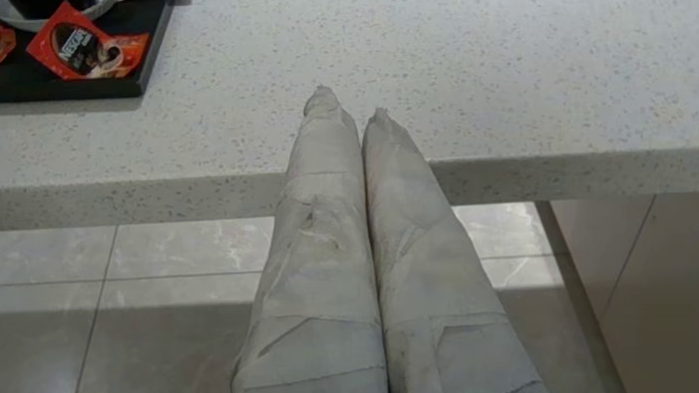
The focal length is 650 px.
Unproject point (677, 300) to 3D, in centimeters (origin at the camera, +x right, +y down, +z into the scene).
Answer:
(47.1, 15.0, 96.7)

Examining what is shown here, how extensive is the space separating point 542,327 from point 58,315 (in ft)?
3.23

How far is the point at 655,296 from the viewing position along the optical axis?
1021 mm

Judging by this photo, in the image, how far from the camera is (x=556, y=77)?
1.429 ft

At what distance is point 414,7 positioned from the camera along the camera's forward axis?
1.641ft

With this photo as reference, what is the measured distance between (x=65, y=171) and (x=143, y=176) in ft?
0.16

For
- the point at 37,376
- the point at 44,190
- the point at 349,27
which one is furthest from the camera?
the point at 37,376

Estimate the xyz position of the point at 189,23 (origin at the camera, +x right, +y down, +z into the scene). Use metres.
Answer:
(-0.126, -0.135, 0.491)

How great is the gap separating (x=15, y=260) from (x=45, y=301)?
145 millimetres

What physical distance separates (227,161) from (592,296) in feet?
3.43

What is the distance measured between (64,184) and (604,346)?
1.15m

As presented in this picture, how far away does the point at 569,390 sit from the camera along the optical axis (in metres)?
1.21

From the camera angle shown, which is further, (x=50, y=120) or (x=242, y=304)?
(x=242, y=304)

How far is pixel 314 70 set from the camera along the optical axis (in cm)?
44.6

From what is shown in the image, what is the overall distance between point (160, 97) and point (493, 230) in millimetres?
1143

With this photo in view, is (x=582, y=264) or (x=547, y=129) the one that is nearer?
(x=547, y=129)

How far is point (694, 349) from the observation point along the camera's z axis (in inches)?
36.76

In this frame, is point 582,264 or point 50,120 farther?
point 582,264

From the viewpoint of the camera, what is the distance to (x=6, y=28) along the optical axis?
47.5 centimetres

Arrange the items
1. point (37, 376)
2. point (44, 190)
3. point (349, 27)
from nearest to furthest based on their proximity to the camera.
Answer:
point (44, 190), point (349, 27), point (37, 376)

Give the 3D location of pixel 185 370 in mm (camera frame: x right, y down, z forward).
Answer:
(-321, 337, 1235)

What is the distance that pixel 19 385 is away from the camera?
3.957 feet

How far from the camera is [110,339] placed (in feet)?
4.19
